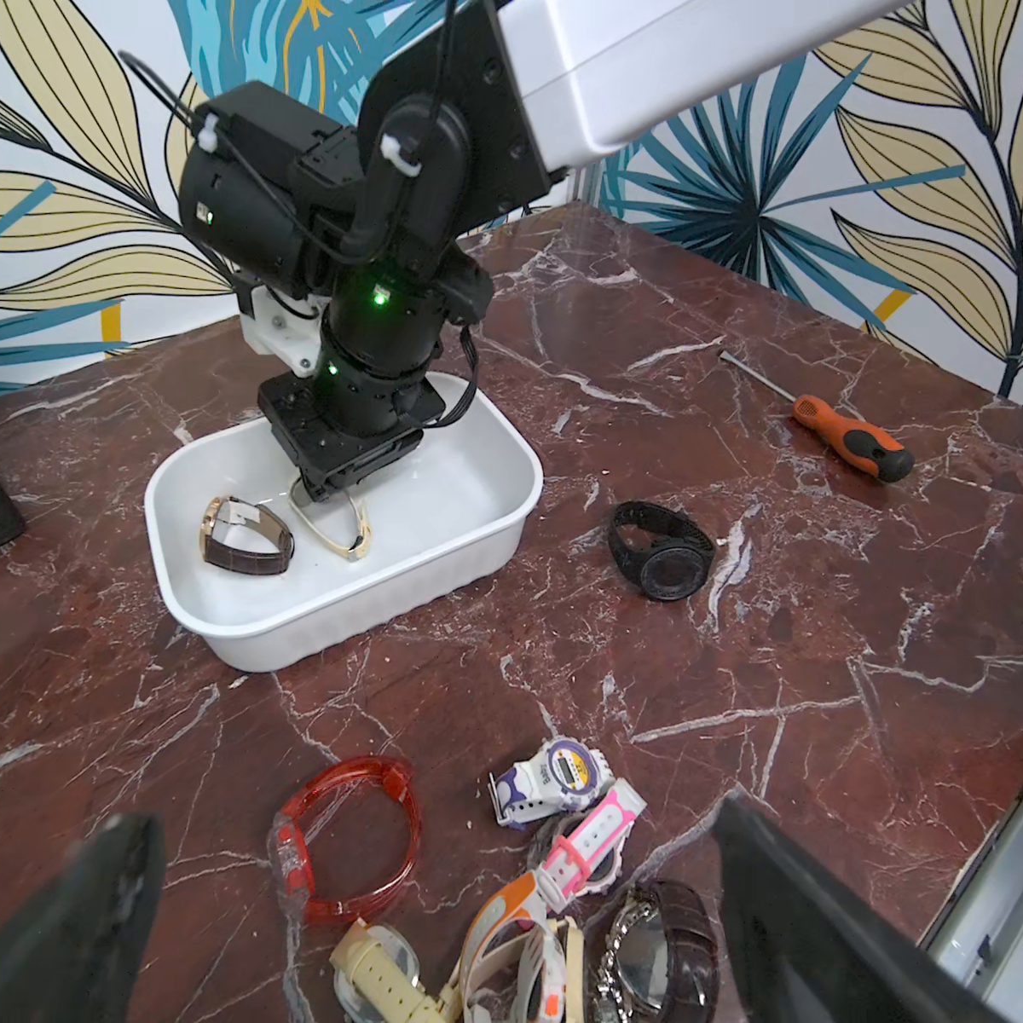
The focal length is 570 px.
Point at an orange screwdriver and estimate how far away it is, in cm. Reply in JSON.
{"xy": [852, 438], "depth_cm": 46.4}
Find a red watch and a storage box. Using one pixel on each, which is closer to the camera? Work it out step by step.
Red watch: at (354, 832), depth ~ 30.2 cm
Storage box: at (344, 612), depth ~ 34.8 cm
Compare the depths: 30.2 < 34.8
Closer: red watch
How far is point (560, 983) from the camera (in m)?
0.23
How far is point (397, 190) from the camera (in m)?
0.21
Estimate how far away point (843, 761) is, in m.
0.32
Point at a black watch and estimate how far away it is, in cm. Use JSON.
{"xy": [659, 554], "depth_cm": 36.9}
